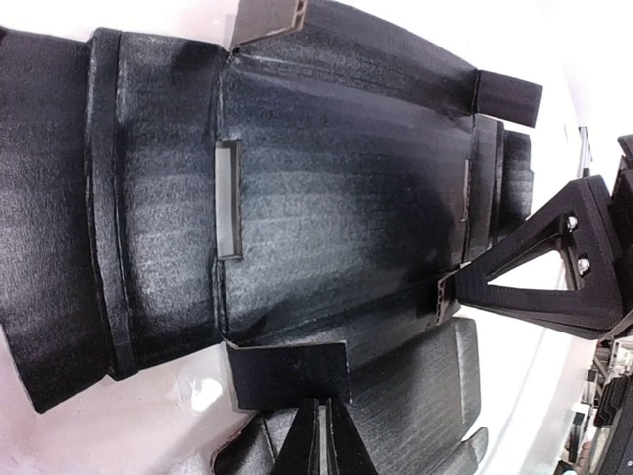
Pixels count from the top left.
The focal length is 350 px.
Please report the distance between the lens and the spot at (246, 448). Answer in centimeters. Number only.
9.4
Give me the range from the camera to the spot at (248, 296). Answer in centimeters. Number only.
9.6
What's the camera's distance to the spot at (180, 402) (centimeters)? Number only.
8.7
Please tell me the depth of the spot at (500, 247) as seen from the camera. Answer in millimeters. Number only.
149
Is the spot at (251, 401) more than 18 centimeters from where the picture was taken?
No.
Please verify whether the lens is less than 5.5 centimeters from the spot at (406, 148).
No.
